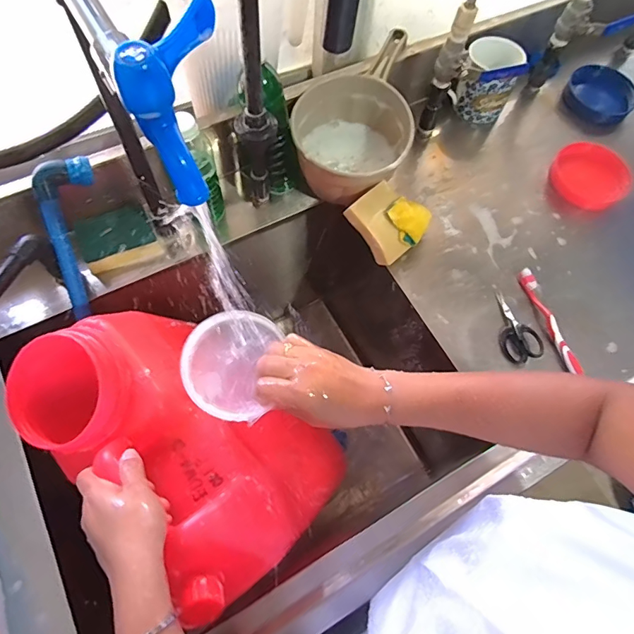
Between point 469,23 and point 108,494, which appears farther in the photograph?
point 469,23

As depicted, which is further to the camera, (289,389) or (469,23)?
(469,23)

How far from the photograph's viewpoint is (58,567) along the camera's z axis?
0.48 metres

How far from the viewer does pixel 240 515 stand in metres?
0.42

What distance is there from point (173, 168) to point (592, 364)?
1.937ft

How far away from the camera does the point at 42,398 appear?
0.48m

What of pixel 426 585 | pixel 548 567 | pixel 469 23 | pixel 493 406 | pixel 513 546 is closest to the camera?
pixel 548 567

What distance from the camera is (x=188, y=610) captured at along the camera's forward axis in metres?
0.37

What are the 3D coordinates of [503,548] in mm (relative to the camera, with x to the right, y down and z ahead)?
(131, 162, 308)

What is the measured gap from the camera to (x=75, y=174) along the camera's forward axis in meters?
0.54

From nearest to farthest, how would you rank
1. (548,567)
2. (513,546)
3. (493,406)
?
(548,567)
(513,546)
(493,406)

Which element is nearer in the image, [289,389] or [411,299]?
[289,389]

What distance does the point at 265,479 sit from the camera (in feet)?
1.49

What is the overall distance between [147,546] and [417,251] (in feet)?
1.69

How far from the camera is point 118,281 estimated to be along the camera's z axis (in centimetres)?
65.8

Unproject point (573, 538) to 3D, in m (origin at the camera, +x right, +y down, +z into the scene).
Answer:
(0.163, 0.141, 0.280)

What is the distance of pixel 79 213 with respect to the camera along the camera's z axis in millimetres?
619

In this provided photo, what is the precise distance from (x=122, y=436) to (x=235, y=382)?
12.5 centimetres

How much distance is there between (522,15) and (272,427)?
2.563ft

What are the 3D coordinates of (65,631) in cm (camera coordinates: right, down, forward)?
(-26.2, 32.7, 45.8)

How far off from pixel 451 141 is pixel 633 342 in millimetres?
459

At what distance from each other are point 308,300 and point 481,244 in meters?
0.45

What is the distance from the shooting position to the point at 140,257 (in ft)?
2.08
